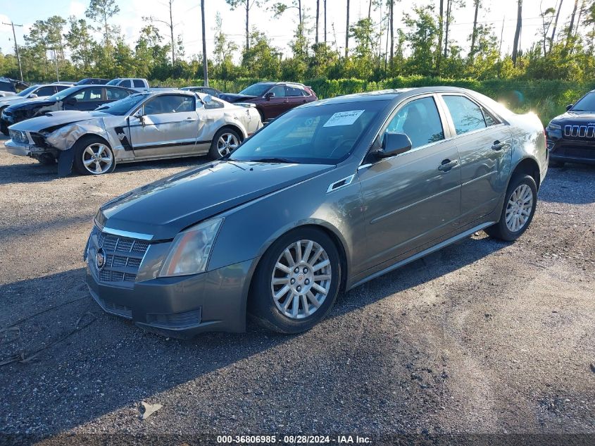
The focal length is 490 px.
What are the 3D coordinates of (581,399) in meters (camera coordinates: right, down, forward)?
(1.53, 0.95, 2.66)

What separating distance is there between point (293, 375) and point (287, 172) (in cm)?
146

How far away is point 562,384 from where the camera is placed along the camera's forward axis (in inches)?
110

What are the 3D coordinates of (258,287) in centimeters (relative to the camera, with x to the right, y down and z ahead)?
(-25, 41, 314)

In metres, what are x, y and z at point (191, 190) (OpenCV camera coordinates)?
(-0.76, -0.23, 3.57)

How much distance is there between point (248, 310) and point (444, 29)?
4312 centimetres

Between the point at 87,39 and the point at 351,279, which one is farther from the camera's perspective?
the point at 87,39

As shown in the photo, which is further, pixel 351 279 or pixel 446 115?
pixel 446 115

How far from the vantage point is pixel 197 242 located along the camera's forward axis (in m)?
3.01

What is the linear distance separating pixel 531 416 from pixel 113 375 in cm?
235

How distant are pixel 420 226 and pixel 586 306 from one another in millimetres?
1379

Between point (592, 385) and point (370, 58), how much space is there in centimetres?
4192

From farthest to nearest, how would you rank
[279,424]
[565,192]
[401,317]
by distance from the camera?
[565,192], [401,317], [279,424]

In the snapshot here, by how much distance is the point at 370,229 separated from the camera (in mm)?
3670

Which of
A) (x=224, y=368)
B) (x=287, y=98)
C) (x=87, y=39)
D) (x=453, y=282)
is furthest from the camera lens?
(x=87, y=39)

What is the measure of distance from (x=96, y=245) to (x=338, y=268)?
1.72 meters

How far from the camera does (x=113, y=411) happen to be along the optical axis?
105 inches

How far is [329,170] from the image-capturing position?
3.60 m

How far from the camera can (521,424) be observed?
8.11ft

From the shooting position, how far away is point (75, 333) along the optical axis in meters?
3.50

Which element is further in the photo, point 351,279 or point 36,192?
point 36,192

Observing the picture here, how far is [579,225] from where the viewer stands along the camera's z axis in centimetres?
593

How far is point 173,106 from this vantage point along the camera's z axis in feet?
33.9
